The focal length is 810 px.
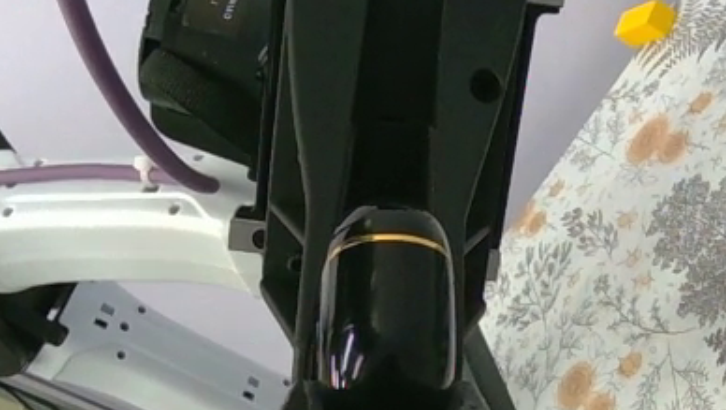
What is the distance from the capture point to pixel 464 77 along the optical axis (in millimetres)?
195

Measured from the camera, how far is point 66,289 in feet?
1.545

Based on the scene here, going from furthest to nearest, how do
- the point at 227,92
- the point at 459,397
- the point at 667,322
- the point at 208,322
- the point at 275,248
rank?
1. the point at 208,322
2. the point at 667,322
3. the point at 227,92
4. the point at 275,248
5. the point at 459,397

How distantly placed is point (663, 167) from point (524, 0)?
1.533 ft

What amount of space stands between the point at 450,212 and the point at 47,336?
1.168ft

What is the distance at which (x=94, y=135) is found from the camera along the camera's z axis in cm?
79.6

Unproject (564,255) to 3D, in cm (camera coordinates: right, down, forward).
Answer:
(17.3, 4.4, 68.9)

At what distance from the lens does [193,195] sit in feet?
1.235

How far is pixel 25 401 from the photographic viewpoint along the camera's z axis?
85.8 centimetres

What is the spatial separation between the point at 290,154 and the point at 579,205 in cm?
53.6

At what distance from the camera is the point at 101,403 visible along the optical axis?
2.824 ft

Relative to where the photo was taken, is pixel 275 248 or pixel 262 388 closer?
pixel 275 248

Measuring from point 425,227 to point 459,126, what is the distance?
6.2cm

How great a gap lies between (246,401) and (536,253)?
0.327m

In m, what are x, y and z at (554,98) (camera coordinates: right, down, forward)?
(0.192, -0.105, 0.816)

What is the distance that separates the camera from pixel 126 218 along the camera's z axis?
38.6cm

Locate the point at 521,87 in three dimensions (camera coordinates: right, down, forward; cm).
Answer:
(4.0, -2.9, 20.8)

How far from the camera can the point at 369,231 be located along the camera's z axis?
13.1 centimetres

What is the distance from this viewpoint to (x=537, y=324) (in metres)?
0.668

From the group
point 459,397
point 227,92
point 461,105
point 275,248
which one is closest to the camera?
point 459,397

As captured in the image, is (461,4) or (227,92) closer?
(461,4)

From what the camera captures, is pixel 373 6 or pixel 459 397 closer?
pixel 459 397

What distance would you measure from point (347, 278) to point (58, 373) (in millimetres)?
407
